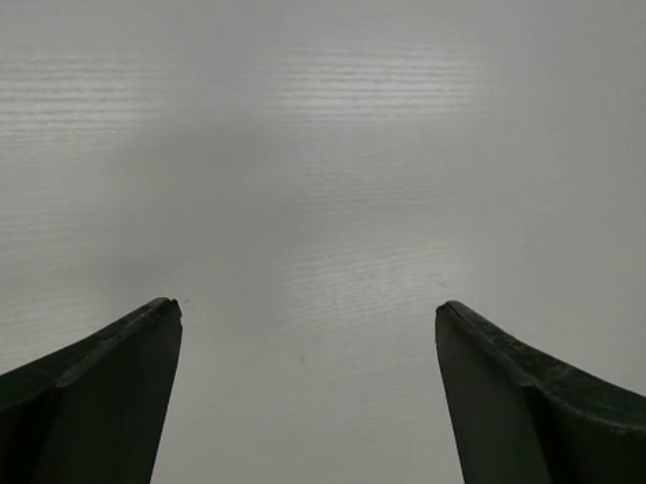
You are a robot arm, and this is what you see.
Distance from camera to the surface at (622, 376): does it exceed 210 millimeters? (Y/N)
Y

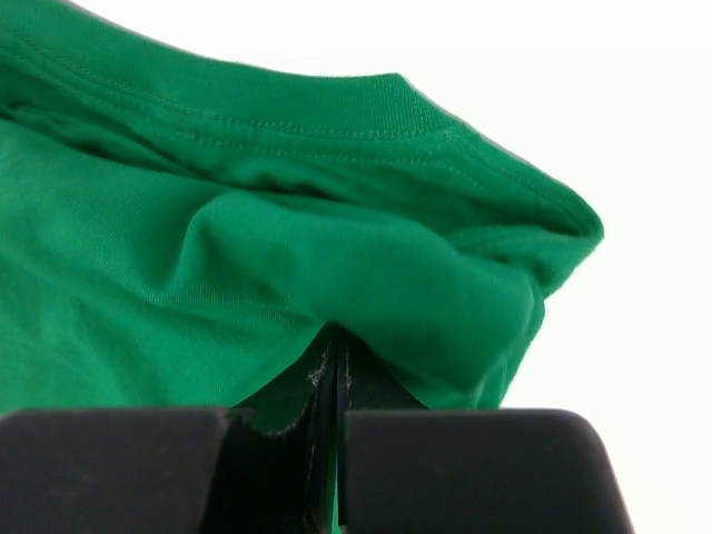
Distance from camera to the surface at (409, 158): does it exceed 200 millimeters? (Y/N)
N

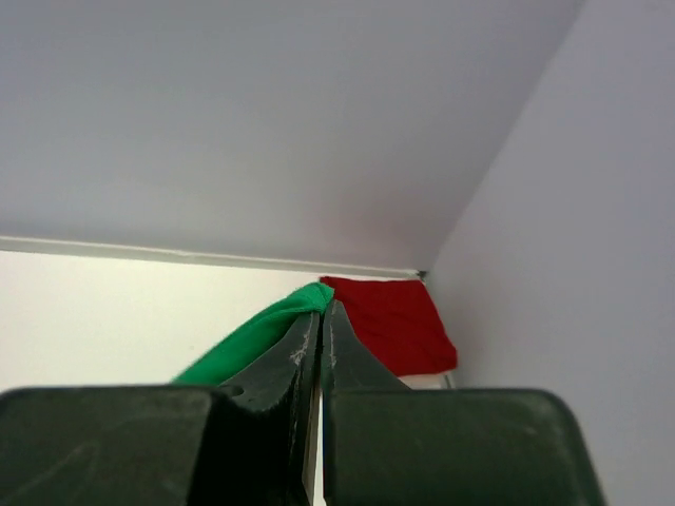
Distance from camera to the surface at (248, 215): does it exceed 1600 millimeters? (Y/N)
N

